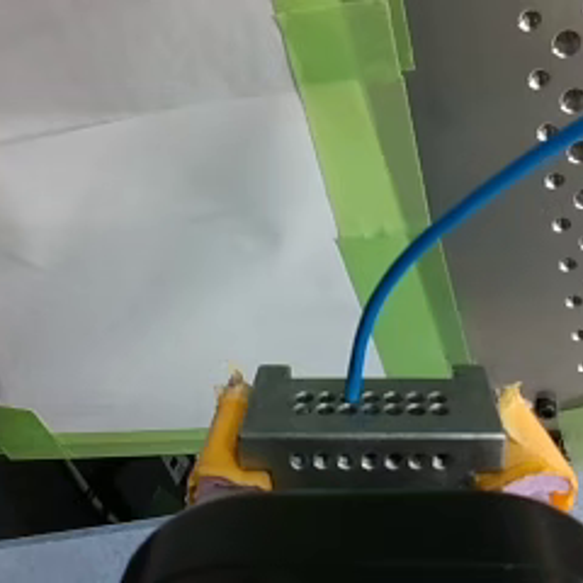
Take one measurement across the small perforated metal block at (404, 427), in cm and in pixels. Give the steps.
Real size ≈ 4.0 cm
Edge pixels: (244, 427), (501, 427)
Size in pixels = 501 - 244 = 257 px
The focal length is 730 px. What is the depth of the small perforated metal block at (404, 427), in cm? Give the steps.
Distance from the camera = focal length * real size / size in pixels = 730 * 4.0 / 257 = 11.4 cm
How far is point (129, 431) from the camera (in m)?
0.457
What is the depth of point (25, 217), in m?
0.358
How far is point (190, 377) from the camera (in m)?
0.402
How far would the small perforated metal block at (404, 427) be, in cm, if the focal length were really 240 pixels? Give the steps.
Distance from the camera = focal length * real size / size in pixels = 240 * 4.0 / 257 = 3.7 cm
